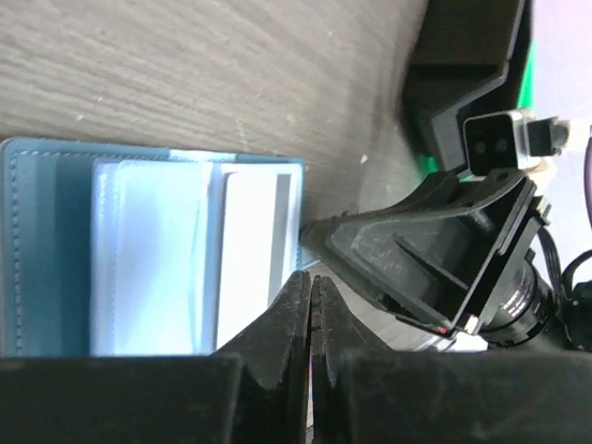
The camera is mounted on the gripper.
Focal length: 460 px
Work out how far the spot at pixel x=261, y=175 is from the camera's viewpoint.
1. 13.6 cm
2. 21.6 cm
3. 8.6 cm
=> 2.
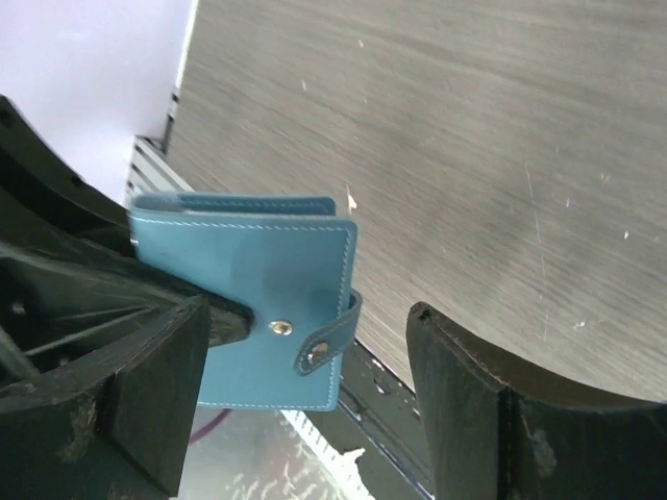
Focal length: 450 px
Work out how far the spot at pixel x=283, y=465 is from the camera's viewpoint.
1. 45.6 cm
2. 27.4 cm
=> 1.
